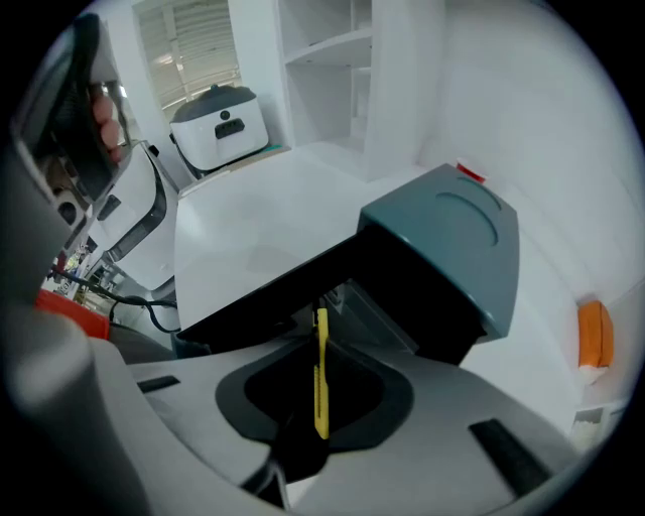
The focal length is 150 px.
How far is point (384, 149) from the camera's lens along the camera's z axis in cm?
21.6

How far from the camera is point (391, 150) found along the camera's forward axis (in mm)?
226

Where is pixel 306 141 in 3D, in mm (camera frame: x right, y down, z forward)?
(-50, -328, 375)

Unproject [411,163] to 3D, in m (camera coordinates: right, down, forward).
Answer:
(0.197, -0.208, 0.285)

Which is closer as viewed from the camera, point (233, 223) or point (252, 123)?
point (233, 223)

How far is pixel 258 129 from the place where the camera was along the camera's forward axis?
0.641 m

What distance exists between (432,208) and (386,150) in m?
0.144

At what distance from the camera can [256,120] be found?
608mm

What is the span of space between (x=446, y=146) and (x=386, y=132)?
0.197 meters

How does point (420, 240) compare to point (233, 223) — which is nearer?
point (420, 240)

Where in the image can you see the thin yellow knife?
[323, 388]

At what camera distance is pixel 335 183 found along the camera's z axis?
258 millimetres

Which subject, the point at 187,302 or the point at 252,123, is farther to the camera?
the point at 252,123

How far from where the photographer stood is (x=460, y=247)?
0.121 m

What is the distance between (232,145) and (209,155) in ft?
0.407

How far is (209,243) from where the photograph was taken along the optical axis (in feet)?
0.620

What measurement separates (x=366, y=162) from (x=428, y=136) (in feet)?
0.712

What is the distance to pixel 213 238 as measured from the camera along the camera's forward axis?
194 mm
